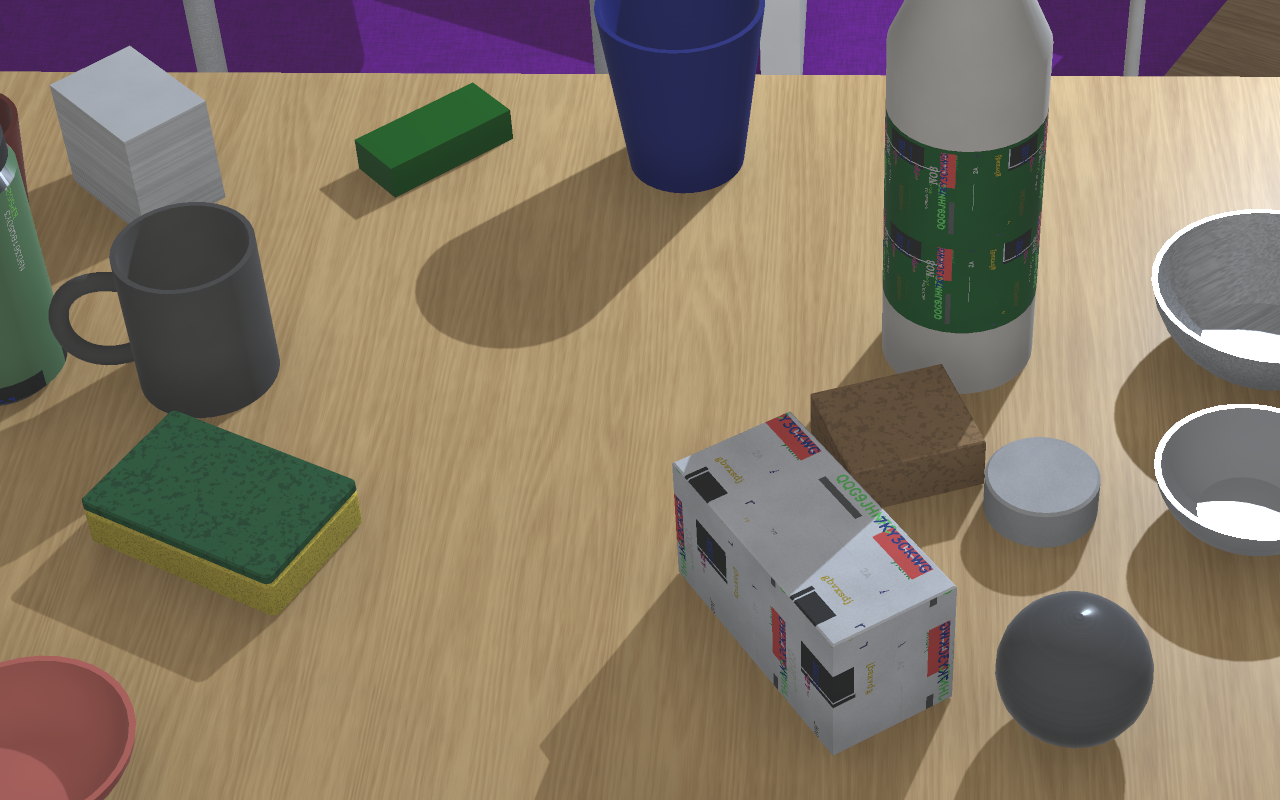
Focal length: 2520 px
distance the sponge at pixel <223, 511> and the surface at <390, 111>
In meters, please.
about 0.36 metres

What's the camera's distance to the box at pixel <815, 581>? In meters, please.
about 1.07 metres

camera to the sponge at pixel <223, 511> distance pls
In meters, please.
about 1.18 metres

